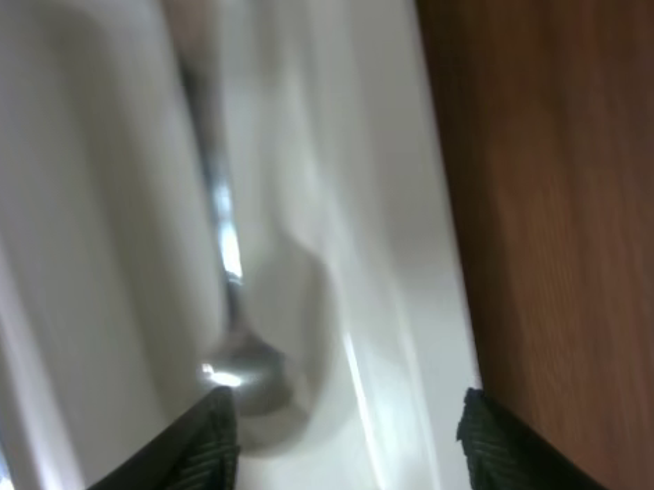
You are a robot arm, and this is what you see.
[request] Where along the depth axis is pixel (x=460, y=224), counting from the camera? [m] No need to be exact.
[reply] 0.19 m
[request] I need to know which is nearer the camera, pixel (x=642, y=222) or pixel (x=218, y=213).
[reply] pixel (x=218, y=213)
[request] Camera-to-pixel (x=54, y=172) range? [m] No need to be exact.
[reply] 0.14 m
